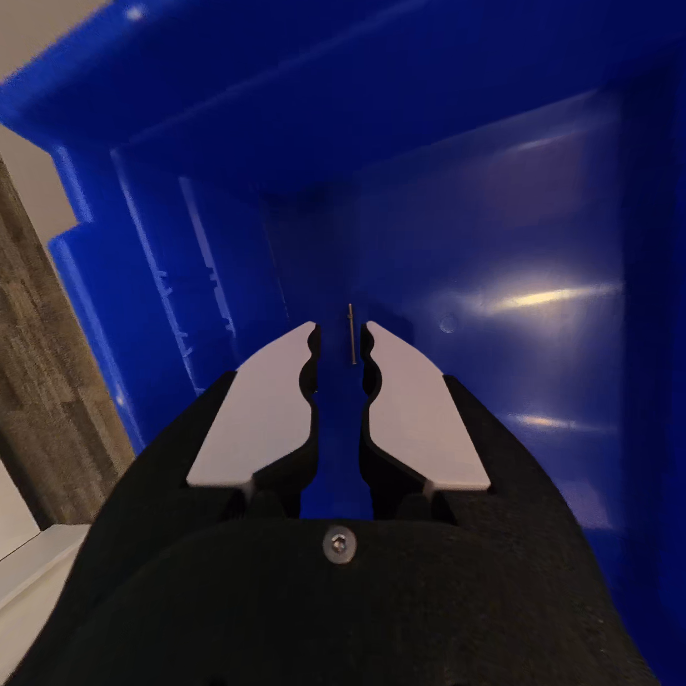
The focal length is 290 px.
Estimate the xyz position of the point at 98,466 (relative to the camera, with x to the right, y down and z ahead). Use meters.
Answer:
(-1.296, 0.656, 1.525)

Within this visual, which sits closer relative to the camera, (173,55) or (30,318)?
(173,55)

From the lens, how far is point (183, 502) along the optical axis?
0.193 ft

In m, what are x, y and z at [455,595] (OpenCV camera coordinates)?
(0.017, 0.039, 0.044)

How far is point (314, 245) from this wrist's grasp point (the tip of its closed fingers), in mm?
53

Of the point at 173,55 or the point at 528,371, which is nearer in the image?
the point at 173,55

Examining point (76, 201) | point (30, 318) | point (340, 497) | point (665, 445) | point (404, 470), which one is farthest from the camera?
point (30, 318)

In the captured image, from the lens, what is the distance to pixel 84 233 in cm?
8.6

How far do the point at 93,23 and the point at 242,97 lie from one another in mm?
33

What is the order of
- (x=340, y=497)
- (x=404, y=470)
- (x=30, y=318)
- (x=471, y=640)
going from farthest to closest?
(x=30, y=318) > (x=340, y=497) > (x=404, y=470) > (x=471, y=640)

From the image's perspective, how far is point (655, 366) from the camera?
13.6 centimetres

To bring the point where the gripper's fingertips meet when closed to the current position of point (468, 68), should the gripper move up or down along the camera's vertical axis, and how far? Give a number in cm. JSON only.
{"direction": "up", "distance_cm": 7.9}

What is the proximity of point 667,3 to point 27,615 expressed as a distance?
2692 millimetres

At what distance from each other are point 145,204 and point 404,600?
0.439 feet

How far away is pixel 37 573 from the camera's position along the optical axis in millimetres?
1426

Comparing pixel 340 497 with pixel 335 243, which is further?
pixel 340 497

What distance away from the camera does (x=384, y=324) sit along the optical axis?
6.52 inches

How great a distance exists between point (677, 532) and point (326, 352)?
201 mm

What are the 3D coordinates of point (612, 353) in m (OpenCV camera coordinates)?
(0.131, 0.005, 0.140)

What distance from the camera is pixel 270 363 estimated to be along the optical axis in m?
0.099

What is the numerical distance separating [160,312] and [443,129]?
14.0 centimetres

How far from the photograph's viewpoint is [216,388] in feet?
0.286

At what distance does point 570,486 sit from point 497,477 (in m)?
0.145

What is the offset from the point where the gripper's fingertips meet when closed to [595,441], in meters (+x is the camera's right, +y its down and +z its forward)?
(0.135, 0.060, 0.008)

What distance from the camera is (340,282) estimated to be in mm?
165

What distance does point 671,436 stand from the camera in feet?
0.453

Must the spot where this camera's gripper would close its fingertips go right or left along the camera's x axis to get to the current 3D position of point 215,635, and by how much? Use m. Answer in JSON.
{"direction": "left", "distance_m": 0.017}
